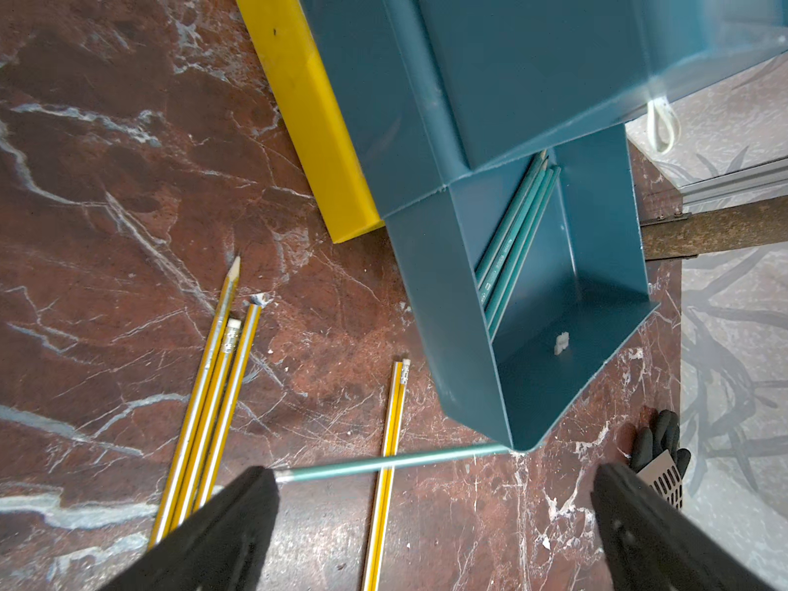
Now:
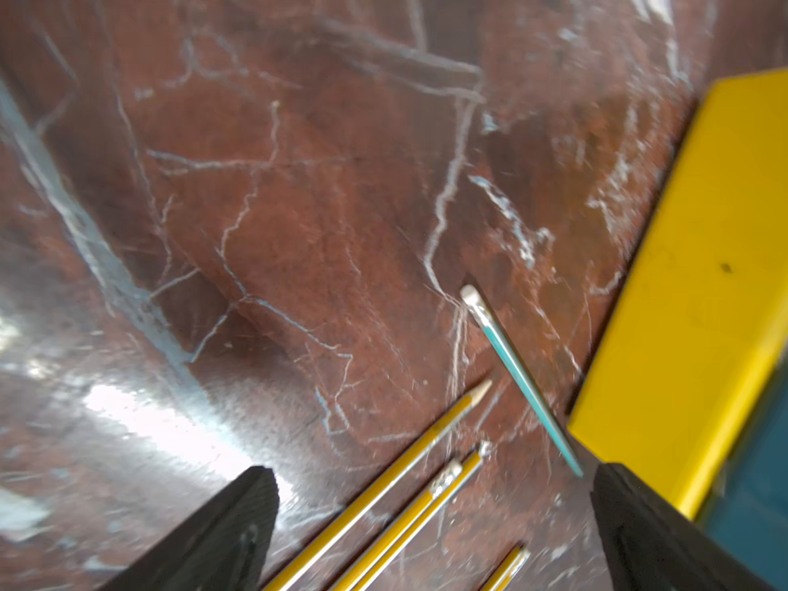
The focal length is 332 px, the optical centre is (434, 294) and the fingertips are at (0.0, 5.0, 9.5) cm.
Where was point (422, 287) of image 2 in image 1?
[47, 207]
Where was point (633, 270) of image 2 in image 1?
[274, 96]
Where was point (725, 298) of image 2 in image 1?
[287, 50]
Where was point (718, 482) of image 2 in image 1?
[363, 170]
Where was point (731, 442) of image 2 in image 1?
[349, 136]
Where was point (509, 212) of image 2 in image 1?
[88, 115]
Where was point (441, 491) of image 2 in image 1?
[232, 348]
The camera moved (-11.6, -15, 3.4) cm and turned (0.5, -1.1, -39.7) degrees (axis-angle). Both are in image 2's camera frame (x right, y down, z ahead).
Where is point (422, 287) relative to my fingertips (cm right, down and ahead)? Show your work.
Match in image 1: (47, 207)
Lens distortion: small
Without the rotation = (47, 207) rotated by (-0.5, 1.1, 39.7) degrees = (202, -8)
Parallax in y = -8 - 287 = -295 px
Pixels from centre = -8 - 294 = -302 px
Depth = (focal length * move down - pixels from centre * move ahead) / parallax = (332 * (-15) - (-302) * 3.4) / (-295) = (-4980 - (-1026.8)) / (-295) = -3953.2 / (-295) = 13.4 cm
Right of the camera = (x - centre x) * depth / focal length = (422 - 434) * 13.4 / 332 = -0.5 cm
Down from the camera = (y - centre y) * depth / focal length = (287 - 294) * 13.4 / 332 = -0.3 cm
Offset = (right, down, depth) - fingertips = (-0.5, -0.3, 13.4) - (0.0, 5.0, 9.5) = (-0.5, -5.3, 3.9) cm
Would closing now pinch that exact spot? no
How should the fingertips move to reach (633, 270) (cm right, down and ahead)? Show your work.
Match in image 1: (274, 96)
Lens distortion: small
Without the rotation = (274, 96) rotated by (-0.5, 1.1, 39.7) degrees = (442, 47)
Parallax in y = 47 - 270 = -223 px
Pixels from centre = 47 - 294 = -247 px
Depth = (focal length * move down - pixels from centre * move ahead) / parallax = (332 * (-15) - (-247) * 3.4) / (-223) = (-4980 - (-839.8)) / (-223) = -4140.2 / (-223) = 18.6 cm
Right of the camera = (x - centre x) * depth / focal length = (633 - 434) * 18.6 / 332 = 11.1 cm
Down from the camera = (y - centre y) * depth / focal length = (270 - 294) * 18.6 / 332 = -1.3 cm
Offset = (right, down, depth) - fingertips = (11.1, -1.3, 18.6) - (0.0, 5.0, 9.5) = (11.1, -6.3, 9.1) cm
Would closing now pinch that exact spot? no
